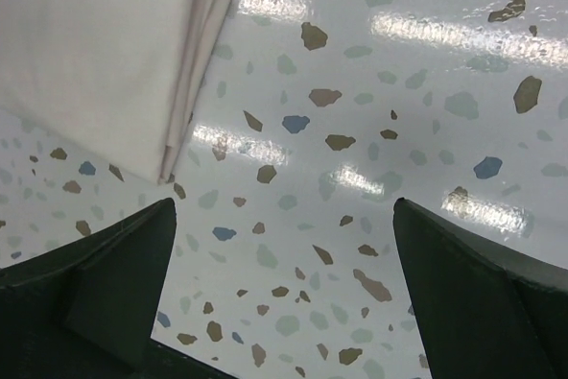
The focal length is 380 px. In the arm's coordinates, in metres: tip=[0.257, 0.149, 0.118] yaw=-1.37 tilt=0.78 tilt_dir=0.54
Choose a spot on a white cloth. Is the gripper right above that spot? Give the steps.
White cloth: pixel (97, 20)
Spot straight below the gripper: (336, 167)
Error right in the picture ~ -0.173 m
Error up in the picture ~ 0.103 m
Picture right, in the arm's axes = (cos(yaw), sin(yaw)) = (cos(-1.37), sin(-1.37)) = (0.199, -0.980)
Picture up, in the arm's axes = (-sin(yaw), cos(yaw)) = (0.980, 0.199)
Move = error right * picture right + error up * picture up = -0.173 * (0.199, -0.980) + 0.103 * (0.980, 0.199) = (0.067, 0.190) m
New position = tip + move = (0.257, 0.149) + (0.067, 0.190) = (0.324, 0.339) m
Length of the move = sqrt(0.067**2 + 0.190**2) = 0.201 m
Lined up (within 0.02 m)? 0.201 >= 0.02, so no
